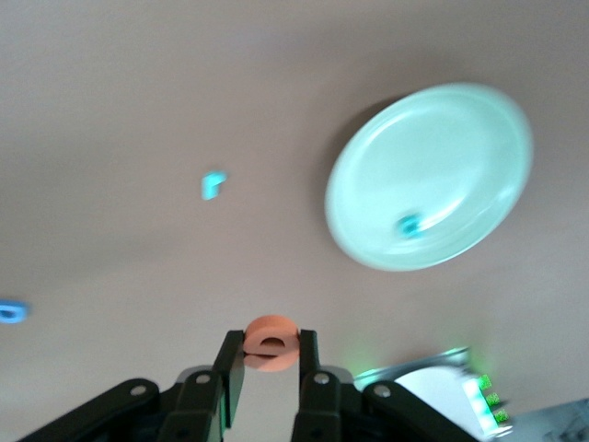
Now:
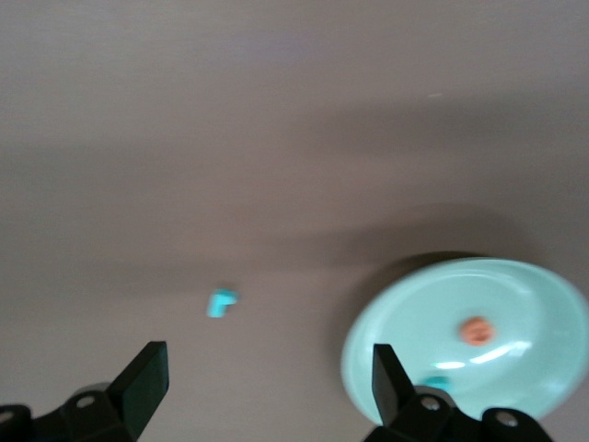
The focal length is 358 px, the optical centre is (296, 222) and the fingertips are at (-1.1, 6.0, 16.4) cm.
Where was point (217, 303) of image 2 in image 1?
[209, 185]
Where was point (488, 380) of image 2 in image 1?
[458, 205]
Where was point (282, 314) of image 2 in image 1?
[269, 183]
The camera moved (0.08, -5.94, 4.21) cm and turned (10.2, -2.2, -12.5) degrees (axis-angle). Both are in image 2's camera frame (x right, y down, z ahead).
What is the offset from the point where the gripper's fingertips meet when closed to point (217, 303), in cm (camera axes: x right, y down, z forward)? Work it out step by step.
Same point in image 1: (209, 185)
Lens distortion: small
With the camera's turn undone = (209, 185) rotated by (-10.2, 2.2, 12.5) degrees = (227, 232)
Disparity in y = 232 - 303 = -71 px
Pixels from centre = 232 - 222 = 10 px
Depth = (focal length * move down - pixels from centre * move ahead) / disparity = (358 * (-5.94) - 10 * 4.21) / (-71) = (-2126.52 - 42.1) / (-71) = -2168.62 / (-71) = 30.5 cm
Right of the camera = (x - centre x) * depth / focal length = (217 - 296) * 30.5 / 358 = -6.7 cm
Down from the camera = (y - centre y) * depth / focal length = (303 - 222) * 30.5 / 358 = 6.9 cm
From the fingertips = (right, down, depth) - fingertips = (-6.7, 6.9, 30.5) - (-1.1, 6.0, 16.4) = (-5.6, 0.9, 14.1) cm
Between the fingers? no
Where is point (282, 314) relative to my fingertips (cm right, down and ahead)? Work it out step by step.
Same point in image 1: (269, 183)
Lens distortion: small
With the camera's turn undone = (269, 183) rotated by (-10.2, 2.2, 12.5) degrees = (285, 243)
Disparity in y = 243 - 314 = -71 px
Pixels from centre = 243 - 222 = 21 px
Depth = (focal length * move down - pixels from centre * move ahead) / disparity = (358 * (-5.94) - 21 * 4.21) / (-71) = (-2126.52 - 88.41) / (-71) = -2214.93 / (-71) = 31.2 cm
Right of the camera = (x - centre x) * depth / focal length = (282 - 296) * 31.2 / 358 = -1.2 cm
Down from the camera = (y - centre y) * depth / focal length = (314 - 222) * 31.2 / 358 = 8.0 cm
From the fingertips = (right, down, depth) - fingertips = (-1.2, 8.0, 31.2) - (-1.1, 6.0, 16.4) = (-0.1, 2.0, 14.8) cm
Between the fingers? no
